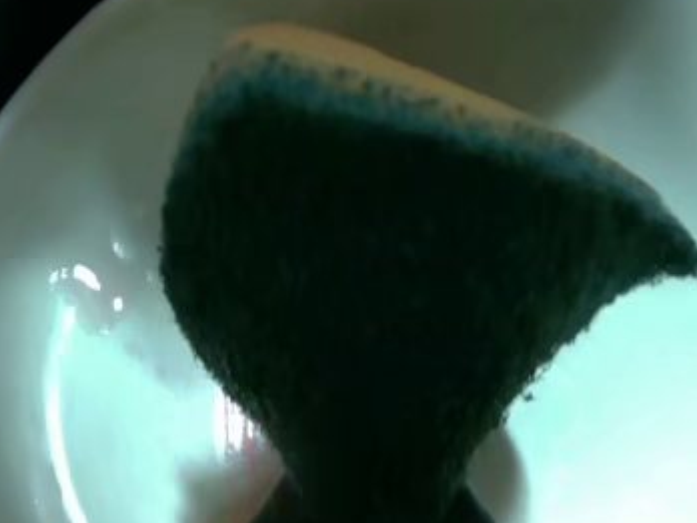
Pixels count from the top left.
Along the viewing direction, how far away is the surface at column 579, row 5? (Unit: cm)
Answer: 9.8
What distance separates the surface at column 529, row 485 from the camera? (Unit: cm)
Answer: 12.9
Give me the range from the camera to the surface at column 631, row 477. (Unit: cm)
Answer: 13.2
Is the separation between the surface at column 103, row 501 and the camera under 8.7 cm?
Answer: no
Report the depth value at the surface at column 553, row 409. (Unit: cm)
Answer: 12.5
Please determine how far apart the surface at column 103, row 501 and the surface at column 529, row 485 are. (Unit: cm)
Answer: 7.9
